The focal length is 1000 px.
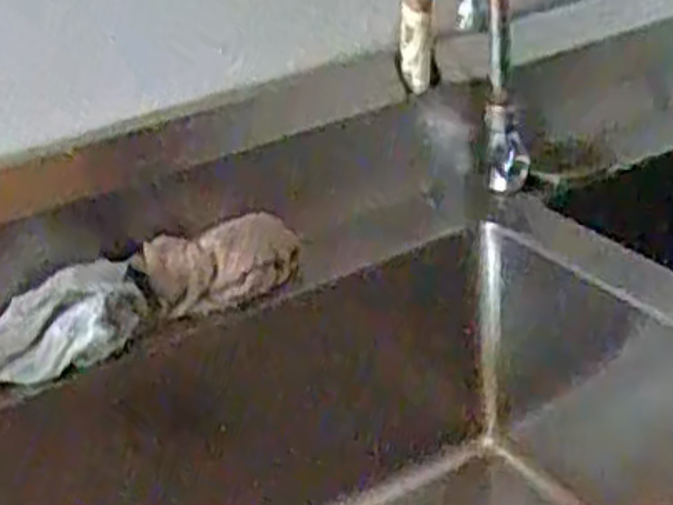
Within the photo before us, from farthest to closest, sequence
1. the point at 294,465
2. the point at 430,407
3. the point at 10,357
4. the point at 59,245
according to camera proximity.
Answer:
the point at 430,407 → the point at 294,465 → the point at 59,245 → the point at 10,357

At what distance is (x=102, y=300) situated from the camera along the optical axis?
0.707 meters

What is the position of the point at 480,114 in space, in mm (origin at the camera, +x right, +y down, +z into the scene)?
(125, -120, 882)

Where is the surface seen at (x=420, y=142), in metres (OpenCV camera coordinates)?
(0.075, -0.098, 0.904)

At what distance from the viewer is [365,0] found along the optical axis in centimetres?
82.2

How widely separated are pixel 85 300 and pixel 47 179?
10.7cm

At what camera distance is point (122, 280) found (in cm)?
73.3

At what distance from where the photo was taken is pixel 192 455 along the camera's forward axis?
0.817m

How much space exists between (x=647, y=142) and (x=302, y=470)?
679 mm

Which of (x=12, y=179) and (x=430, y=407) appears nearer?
(x=12, y=179)

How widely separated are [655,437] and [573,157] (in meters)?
0.275

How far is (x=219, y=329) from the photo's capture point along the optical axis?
774 millimetres

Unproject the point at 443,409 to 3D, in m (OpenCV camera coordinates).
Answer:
(0.100, 0.145, 0.933)

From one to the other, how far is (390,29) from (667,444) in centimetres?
40.1

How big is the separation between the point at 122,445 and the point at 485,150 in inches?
16.30

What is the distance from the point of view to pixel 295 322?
2.758 feet

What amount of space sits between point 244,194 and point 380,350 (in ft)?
0.688

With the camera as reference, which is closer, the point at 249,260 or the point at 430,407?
the point at 249,260

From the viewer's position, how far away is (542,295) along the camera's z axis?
0.838m

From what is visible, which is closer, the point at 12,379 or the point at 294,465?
the point at 12,379

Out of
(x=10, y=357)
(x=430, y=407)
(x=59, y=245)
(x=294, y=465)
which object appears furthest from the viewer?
(x=430, y=407)

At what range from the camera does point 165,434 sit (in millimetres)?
800

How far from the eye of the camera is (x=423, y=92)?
33.12 inches
